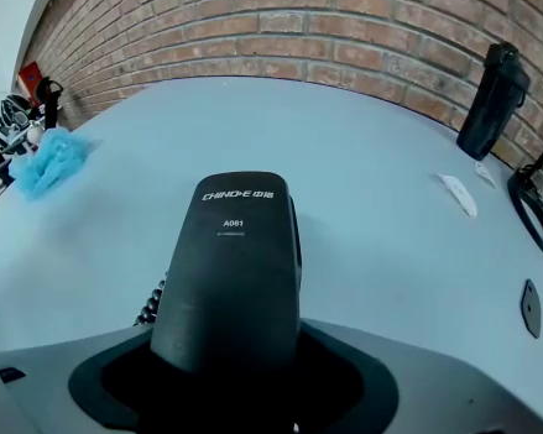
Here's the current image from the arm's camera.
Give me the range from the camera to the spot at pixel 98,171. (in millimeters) The depth is 194 mm.
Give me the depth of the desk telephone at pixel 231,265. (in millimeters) The camera is 90 mm from the desk telephone at pixel 231,265.
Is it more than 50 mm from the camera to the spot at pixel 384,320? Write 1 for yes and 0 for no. 1
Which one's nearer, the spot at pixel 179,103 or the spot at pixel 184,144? The spot at pixel 184,144.
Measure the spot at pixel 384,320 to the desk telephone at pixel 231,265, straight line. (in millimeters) Around 107 mm.
